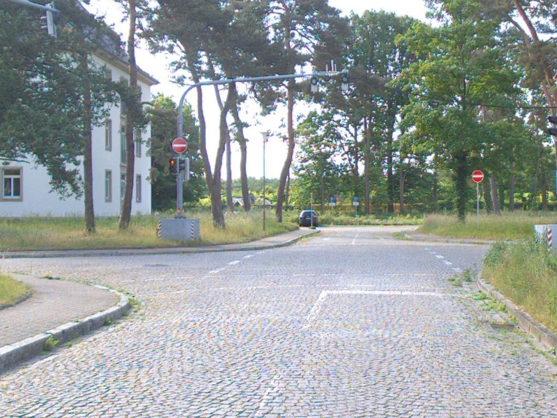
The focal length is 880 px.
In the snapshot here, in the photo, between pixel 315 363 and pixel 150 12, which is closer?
pixel 315 363

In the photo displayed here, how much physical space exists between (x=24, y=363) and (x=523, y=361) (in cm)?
544

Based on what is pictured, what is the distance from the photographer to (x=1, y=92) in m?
39.0

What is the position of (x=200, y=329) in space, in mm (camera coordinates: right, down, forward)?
(-1007, 1496, 11712)

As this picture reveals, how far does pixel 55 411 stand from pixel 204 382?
4.26 feet

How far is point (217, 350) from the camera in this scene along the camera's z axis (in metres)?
9.82

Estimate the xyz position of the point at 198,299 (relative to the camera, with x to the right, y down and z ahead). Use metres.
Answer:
(-1.41, 1.55, 16.02)

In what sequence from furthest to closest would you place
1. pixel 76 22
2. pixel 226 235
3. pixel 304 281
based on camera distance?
pixel 226 235, pixel 76 22, pixel 304 281

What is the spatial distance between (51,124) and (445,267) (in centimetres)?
1661

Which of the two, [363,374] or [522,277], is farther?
[522,277]

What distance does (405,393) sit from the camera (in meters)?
7.42

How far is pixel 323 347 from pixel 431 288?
7.67 meters

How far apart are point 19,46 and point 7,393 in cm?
2861

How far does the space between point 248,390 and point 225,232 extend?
35573mm

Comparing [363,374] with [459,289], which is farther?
[459,289]

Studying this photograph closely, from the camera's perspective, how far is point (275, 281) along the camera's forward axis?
62.2ft

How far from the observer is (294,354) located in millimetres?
9320

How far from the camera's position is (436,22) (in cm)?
5019

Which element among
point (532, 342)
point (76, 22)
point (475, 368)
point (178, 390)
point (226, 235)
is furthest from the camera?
point (226, 235)

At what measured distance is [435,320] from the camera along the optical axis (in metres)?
12.5

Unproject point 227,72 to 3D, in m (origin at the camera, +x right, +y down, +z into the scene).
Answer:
(-2.25, -5.75, 39.65)

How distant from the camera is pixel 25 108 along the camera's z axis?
1618 inches

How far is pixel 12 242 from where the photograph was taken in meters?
34.8
